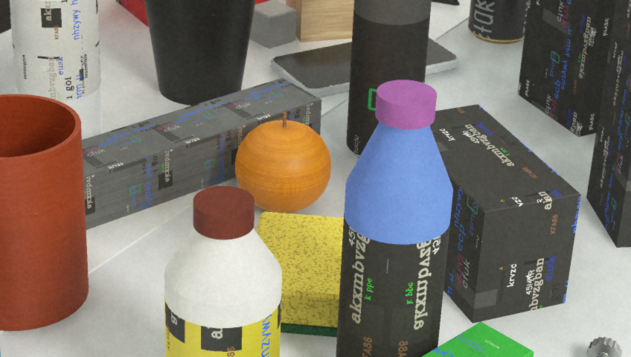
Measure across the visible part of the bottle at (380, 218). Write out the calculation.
True size ≈ 5.5 cm
Edge pixels: (343, 216), (449, 223)
Apparent size = √((449 − 343)² + (223 − 216)²) = 106 px
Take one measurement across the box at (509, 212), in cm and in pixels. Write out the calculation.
True size ≈ 12.2 cm
Edge pixels: (502, 126), (518, 313)
Apparent size = √((518 − 502)² + (313 − 126)²) = 188 px
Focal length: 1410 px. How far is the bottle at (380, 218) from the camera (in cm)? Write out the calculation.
Depth = focal length × true size ÷ apparent size = 1410 × 5.5 ÷ 106 = 73.2 cm
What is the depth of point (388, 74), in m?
0.969
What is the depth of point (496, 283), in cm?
83.1
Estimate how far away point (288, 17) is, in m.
1.171
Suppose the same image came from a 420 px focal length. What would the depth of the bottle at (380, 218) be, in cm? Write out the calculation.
Depth = focal length × true size ÷ apparent size = 420 × 5.5 ÷ 106 = 21.8 cm
